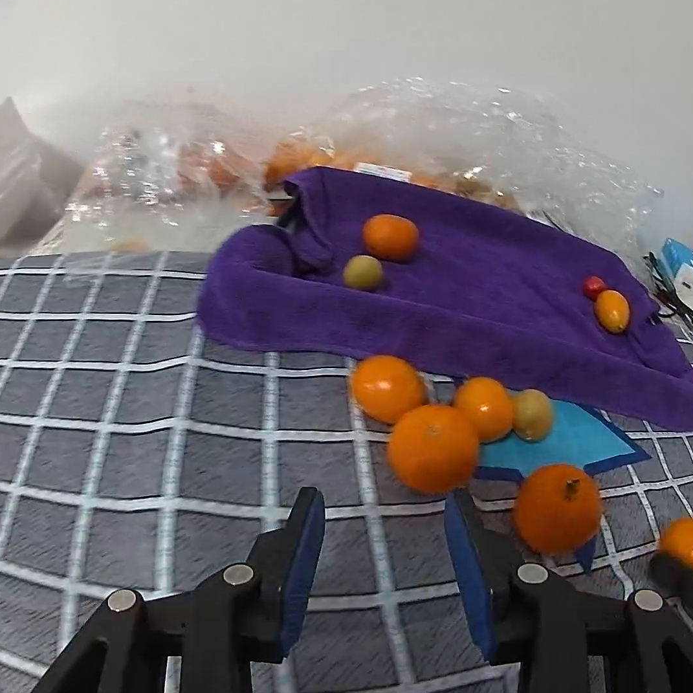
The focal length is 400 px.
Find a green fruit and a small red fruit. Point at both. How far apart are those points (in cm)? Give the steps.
Green fruit: pixel (362, 271), depth ≈ 24.0 cm
Small red fruit: pixel (594, 285), depth ≈ 32.5 cm
Difference in the image plane ≈ 21.1 cm
Depth difference = 32.5 − 24.0 = 8.5 cm
Total distance = √(difference in the image plane² + depth difference²) = √(21.1² + 8.5²) = 22.7 cm
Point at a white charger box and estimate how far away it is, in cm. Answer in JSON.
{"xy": [692, 278], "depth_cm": 41.3}
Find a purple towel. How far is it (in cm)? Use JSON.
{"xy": [488, 336], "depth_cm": 20.6}
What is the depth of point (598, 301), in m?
0.306
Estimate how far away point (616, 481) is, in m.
0.204
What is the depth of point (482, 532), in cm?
9.3
